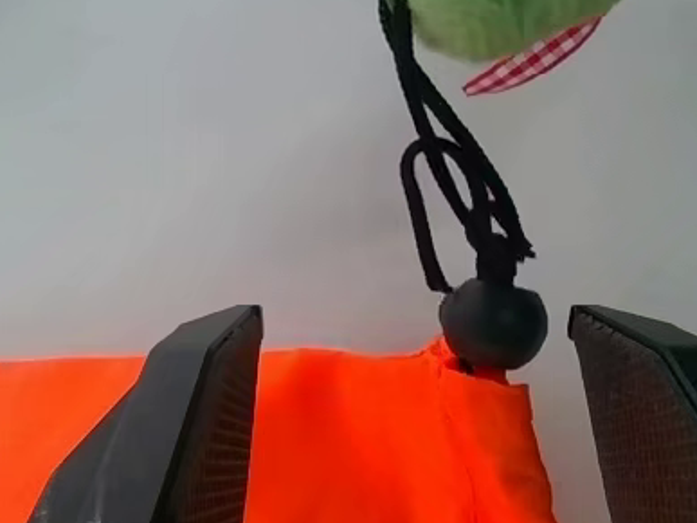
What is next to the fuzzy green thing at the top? a red and white checked piece
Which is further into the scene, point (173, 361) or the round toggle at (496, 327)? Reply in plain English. The round toggle at (496, 327) sits farther back.
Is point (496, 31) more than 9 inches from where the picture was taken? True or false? False
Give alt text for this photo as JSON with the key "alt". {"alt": "Gripper jaws on either side of bright orange fabric with a black cord and a round dark toggle, against a pale surface"}
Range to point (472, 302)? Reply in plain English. 4.3 inches, roughly.
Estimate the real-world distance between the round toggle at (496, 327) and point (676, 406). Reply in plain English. It's about 1.5 inches.
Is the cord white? No, the cord is black.
